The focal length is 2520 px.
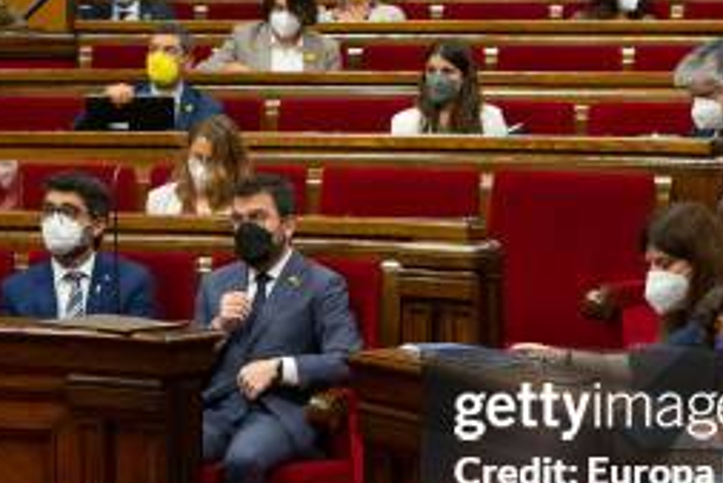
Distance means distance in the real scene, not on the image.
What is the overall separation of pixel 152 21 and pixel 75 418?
18.9 feet

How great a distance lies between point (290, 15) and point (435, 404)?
6.48 m

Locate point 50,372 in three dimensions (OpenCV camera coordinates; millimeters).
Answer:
(-650, 274, 5248)

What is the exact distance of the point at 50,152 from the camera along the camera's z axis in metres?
7.50

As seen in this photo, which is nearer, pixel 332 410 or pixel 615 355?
pixel 615 355

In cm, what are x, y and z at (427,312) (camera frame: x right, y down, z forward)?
(15, 17, 596)

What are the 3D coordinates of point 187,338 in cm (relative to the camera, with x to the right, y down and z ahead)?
(-35, 20, 512)

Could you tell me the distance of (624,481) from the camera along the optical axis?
8.56 ft

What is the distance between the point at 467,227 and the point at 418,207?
45.3 inches

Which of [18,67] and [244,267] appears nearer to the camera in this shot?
[244,267]

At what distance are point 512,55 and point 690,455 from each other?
717cm

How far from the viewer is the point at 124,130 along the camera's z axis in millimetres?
7875

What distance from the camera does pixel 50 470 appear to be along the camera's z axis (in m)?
5.28

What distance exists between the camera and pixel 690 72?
24.3ft

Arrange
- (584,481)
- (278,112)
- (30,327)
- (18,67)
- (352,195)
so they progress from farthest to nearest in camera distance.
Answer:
(18,67) → (278,112) → (352,195) → (30,327) → (584,481)

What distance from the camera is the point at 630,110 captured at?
321 inches

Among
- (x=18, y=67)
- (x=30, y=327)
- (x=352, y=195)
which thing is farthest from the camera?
(x=18, y=67)

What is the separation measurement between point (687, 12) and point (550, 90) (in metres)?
2.59

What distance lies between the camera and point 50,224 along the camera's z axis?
19.4 ft

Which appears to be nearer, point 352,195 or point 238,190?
point 238,190

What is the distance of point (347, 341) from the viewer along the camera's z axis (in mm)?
5726

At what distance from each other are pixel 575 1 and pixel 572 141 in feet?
15.9

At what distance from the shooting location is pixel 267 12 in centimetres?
931
